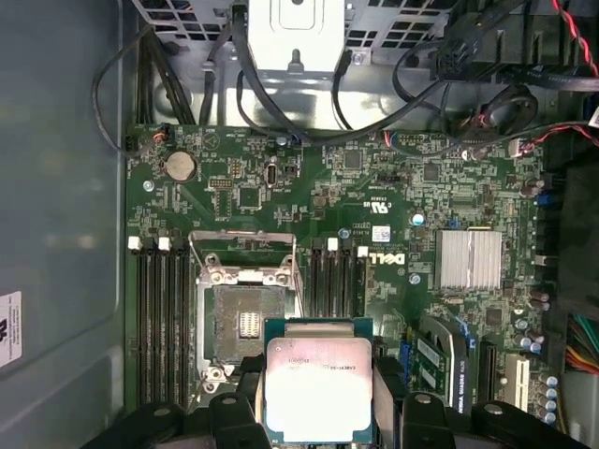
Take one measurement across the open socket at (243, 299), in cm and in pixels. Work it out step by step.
Physical span ~ 7.7 cm
Edge pixels: (197, 303), (302, 296)
Span in pixels = sqrt((302 - 197)**2 + (303 - 296)**2) = 105 px
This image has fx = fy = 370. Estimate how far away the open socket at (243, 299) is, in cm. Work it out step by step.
Distance = focal length * physical span / span in pixels = 370 * 7.7 / 105 = 27.1 cm
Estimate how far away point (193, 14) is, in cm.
23.5
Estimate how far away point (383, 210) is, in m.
0.27
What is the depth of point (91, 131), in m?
0.22
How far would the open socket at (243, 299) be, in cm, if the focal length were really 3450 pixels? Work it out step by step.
Distance = focal length * physical span / span in pixels = 3450 * 7.7 / 105 = 253.0 cm
